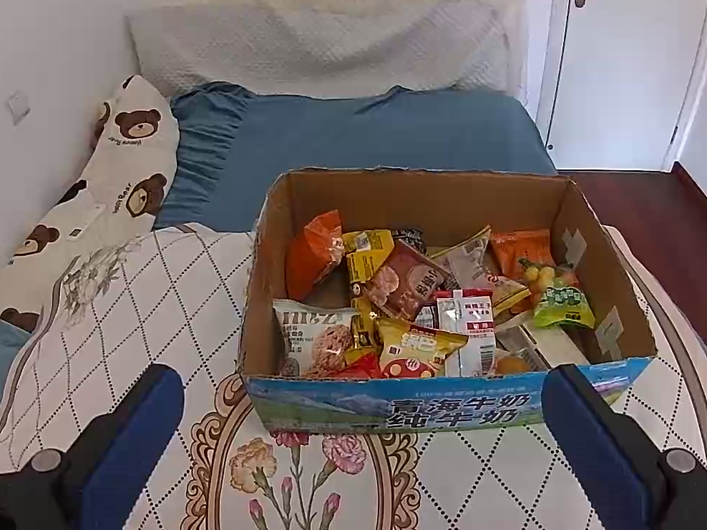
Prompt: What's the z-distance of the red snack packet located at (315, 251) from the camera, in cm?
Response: 43 centimeters

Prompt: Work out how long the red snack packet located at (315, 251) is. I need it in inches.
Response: 3 inches

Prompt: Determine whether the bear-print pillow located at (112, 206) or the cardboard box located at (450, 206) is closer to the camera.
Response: the cardboard box

